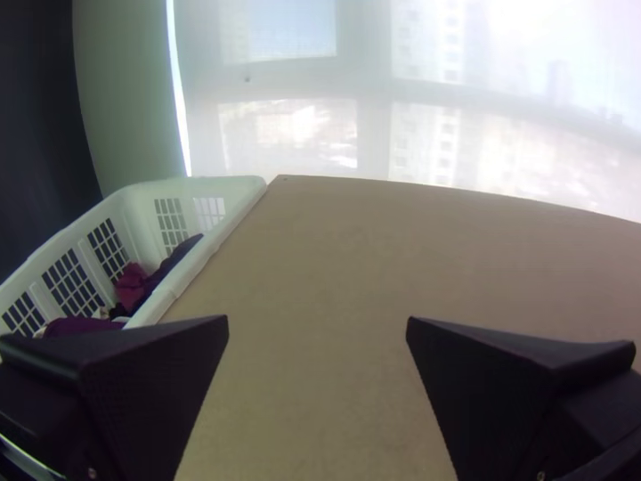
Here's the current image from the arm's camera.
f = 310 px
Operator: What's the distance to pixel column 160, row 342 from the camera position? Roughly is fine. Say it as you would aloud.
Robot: sixty-three millimetres
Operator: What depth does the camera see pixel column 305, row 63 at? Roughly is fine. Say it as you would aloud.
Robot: six hundred sixty-six millimetres
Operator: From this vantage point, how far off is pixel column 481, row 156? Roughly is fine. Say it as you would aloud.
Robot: six hundred ninety-one millimetres
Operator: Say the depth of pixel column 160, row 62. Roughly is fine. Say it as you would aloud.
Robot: seven hundred forty millimetres
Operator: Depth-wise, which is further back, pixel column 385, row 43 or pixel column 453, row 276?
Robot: pixel column 385, row 43
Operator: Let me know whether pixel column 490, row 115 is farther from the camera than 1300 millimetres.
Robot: no
